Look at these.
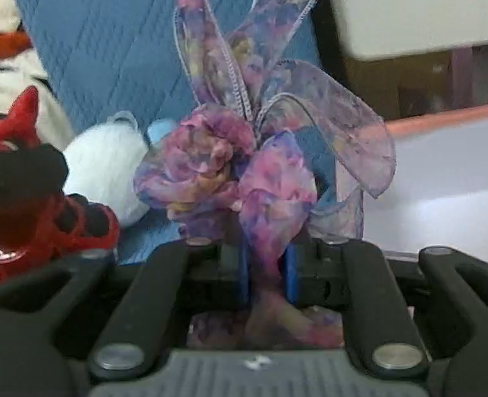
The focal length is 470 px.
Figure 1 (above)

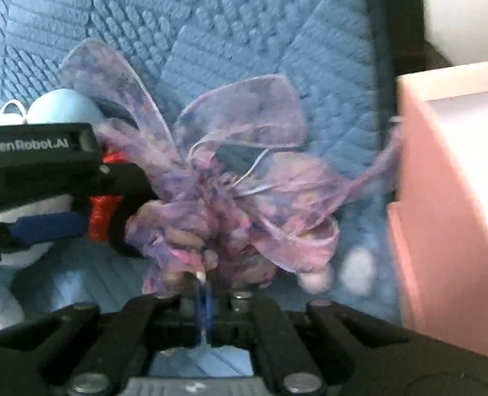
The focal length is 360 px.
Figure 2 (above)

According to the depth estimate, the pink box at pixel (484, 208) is 0.091 meters from the camera.
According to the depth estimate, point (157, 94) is 0.238 meters from the camera.
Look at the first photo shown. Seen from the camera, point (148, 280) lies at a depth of 0.084 meters.
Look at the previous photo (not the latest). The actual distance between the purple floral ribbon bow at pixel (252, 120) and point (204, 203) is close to 0.026 meters.
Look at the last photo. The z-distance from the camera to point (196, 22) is 0.198 meters.
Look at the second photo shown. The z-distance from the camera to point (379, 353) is 0.065 meters.
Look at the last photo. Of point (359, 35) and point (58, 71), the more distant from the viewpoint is point (58, 71).
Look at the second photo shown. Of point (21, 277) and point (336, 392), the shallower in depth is point (336, 392).
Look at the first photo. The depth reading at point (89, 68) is 0.529 meters.
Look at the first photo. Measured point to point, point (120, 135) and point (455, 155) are 0.358 meters apart.
